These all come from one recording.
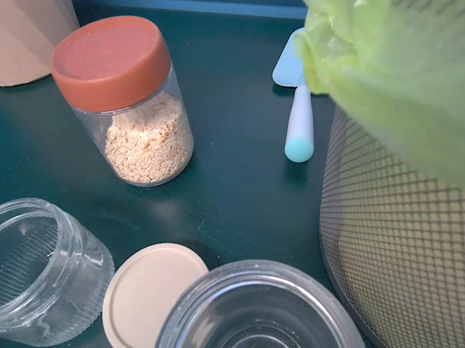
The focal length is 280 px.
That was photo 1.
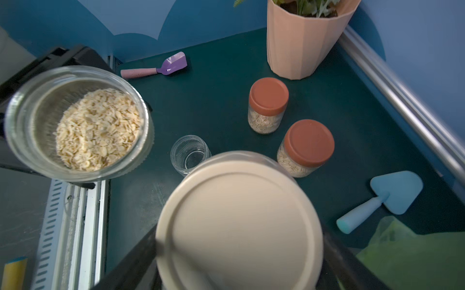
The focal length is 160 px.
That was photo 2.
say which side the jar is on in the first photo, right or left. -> Left
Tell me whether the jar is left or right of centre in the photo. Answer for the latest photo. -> Right
